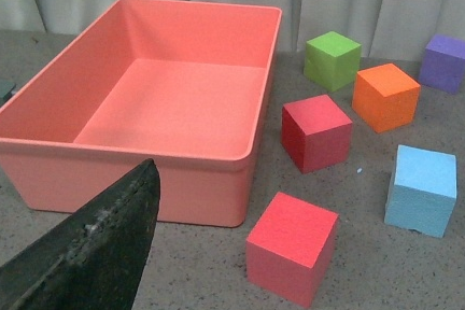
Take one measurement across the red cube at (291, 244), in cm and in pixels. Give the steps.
Physical size ≈ 8.0 cm
Endpoints: (270, 290), (310, 203)
Size in the image = √((310 - 270)² + (290 - 203)²) = 96 px
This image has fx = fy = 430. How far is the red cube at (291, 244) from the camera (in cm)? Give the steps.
Distance = focal length · physical size / size in the image = 430 · 8.0 / 96 = 35.8 cm
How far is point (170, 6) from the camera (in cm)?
63.5
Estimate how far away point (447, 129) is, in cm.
57.7
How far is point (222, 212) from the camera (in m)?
0.40
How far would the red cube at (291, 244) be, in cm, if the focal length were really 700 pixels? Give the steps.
Distance = focal length · physical size / size in the image = 700 · 8.0 / 96 = 58.3 cm
